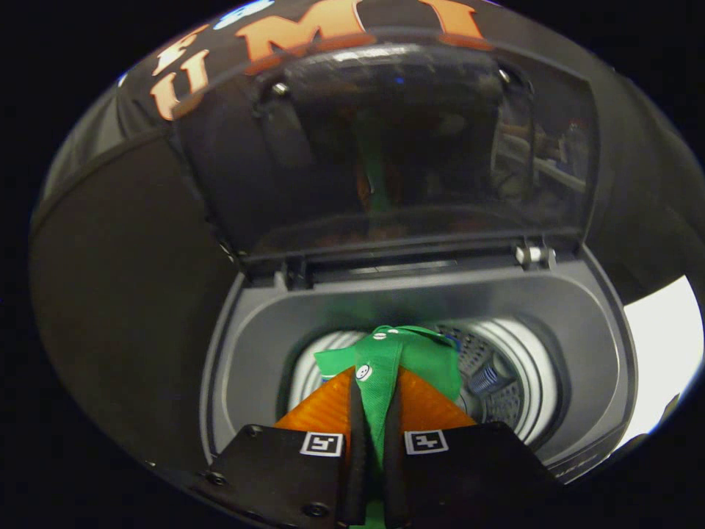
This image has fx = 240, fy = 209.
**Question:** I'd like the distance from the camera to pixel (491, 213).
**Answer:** Maybe 230 mm.

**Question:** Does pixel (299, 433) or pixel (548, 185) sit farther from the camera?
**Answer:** Pixel (548, 185), it's more distant.

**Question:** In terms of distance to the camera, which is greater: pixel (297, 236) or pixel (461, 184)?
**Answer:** I'd go with pixel (297, 236).

